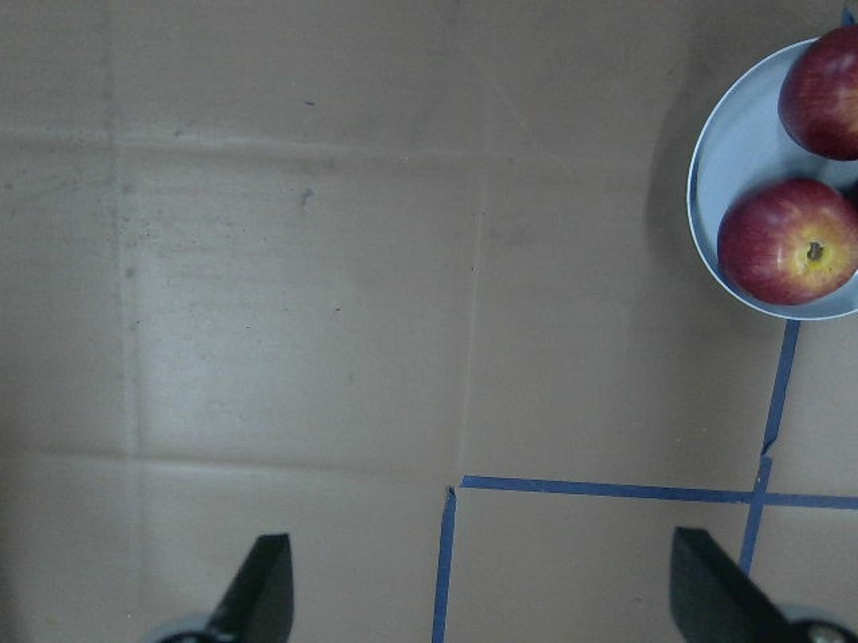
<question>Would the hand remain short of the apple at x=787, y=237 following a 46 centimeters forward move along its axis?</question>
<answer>no</answer>
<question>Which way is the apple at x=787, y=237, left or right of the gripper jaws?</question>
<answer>right</answer>
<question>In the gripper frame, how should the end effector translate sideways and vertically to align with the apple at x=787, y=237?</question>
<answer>right by 19.6 centimeters, up by 8.8 centimeters</answer>
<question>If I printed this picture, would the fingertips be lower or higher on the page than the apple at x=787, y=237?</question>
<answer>lower</answer>
